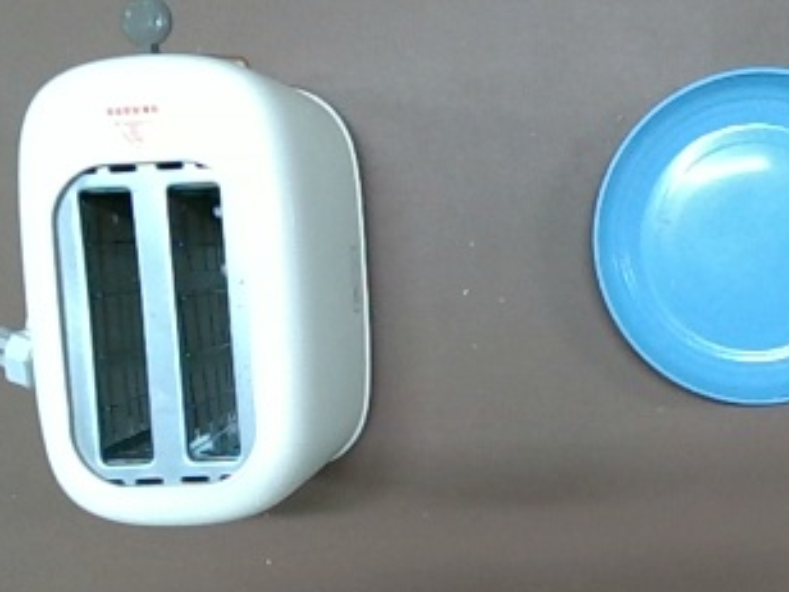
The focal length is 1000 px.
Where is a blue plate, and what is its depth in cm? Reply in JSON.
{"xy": [762, 224], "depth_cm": 59.9}
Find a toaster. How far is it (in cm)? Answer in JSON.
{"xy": [193, 347], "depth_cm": 47.7}
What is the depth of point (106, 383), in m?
0.470
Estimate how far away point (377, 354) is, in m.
0.620
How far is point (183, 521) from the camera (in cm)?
46.7
